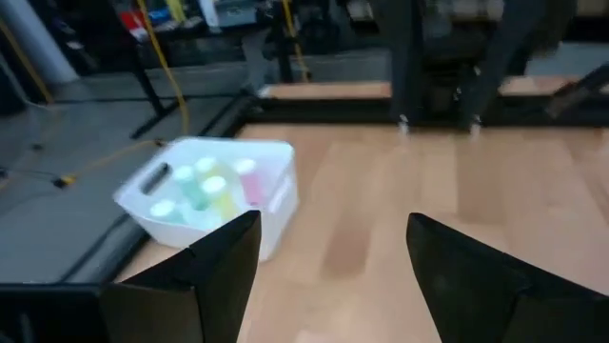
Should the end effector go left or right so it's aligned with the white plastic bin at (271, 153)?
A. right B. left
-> B.
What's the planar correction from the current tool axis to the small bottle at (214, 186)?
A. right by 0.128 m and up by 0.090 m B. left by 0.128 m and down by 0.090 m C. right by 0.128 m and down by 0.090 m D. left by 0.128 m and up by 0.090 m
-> B.
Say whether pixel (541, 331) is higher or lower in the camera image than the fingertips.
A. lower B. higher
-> A.
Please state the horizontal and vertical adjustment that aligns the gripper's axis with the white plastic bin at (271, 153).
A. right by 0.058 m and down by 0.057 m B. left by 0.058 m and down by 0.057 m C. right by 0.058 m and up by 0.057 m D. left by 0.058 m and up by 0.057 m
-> B.
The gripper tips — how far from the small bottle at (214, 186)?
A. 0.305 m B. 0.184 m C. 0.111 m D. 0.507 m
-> A.
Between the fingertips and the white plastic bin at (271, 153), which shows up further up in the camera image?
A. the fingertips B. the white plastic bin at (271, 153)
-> B.
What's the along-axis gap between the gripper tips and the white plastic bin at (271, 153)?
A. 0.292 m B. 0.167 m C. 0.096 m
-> A.
